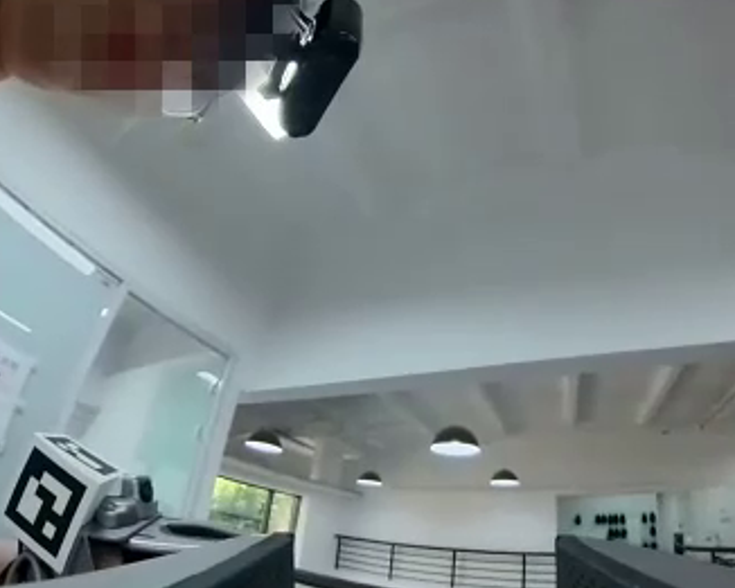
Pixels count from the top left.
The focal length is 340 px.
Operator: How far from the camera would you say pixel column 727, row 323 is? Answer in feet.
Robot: 3.8 feet.
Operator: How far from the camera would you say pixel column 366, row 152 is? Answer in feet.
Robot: 8.9 feet.
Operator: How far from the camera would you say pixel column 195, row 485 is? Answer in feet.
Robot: 6.6 feet.
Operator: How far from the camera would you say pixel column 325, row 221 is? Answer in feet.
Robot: 10.9 feet.
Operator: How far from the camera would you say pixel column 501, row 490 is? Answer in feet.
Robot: 19.8 feet.
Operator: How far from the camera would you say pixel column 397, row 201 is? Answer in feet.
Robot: 9.9 feet.
